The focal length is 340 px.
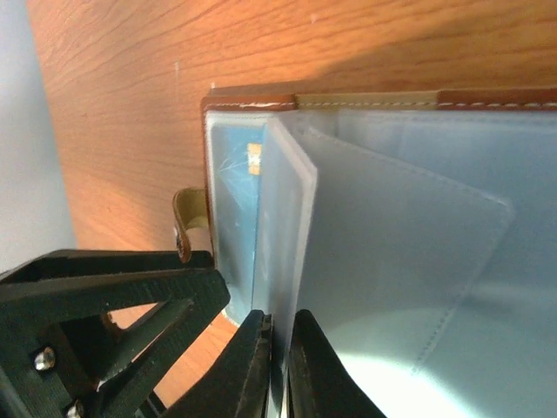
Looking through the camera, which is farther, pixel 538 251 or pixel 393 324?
pixel 393 324

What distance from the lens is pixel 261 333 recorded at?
0.248ft

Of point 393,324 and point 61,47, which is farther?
point 61,47

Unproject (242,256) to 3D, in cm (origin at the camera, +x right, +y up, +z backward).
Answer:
(-1.5, -2.0, -14.0)

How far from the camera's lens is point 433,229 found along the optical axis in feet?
0.270

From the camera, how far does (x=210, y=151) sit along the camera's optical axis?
0.139 metres

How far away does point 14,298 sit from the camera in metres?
0.101

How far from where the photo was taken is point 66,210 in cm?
47.3

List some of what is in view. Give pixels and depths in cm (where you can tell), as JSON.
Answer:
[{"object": "holder", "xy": [252, 100], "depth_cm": 12.2}, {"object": "thin translucent sleeve leaf", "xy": [291, 218]}]

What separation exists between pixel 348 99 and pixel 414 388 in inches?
3.39

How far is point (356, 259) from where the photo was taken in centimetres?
10.1

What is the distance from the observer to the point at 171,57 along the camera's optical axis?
162 millimetres

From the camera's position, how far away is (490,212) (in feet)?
0.237

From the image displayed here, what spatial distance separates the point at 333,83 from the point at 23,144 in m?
0.466

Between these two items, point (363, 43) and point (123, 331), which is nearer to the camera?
point (363, 43)

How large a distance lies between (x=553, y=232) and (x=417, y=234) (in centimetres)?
2.7

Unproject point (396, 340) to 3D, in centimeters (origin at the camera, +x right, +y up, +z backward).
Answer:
(3.5, -3.9, -9.9)

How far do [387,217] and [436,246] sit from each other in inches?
0.55
